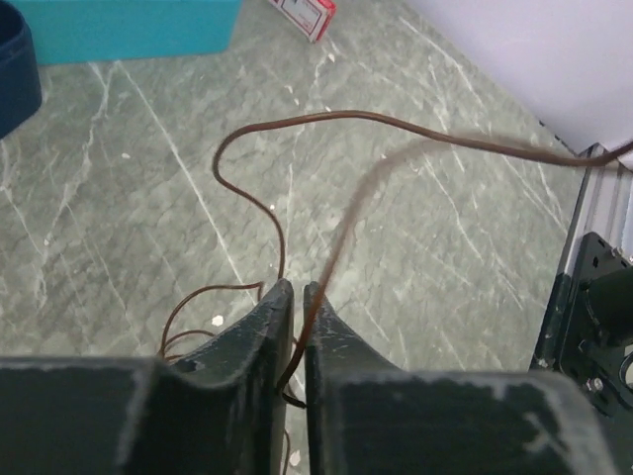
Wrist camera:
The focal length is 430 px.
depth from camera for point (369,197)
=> 37.0 cm
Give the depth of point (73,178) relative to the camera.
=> 27.1 cm
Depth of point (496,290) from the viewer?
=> 38.4 cm
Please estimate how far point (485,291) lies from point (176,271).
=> 26.3 cm
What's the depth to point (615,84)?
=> 54.2 cm
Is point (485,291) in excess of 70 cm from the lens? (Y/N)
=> N
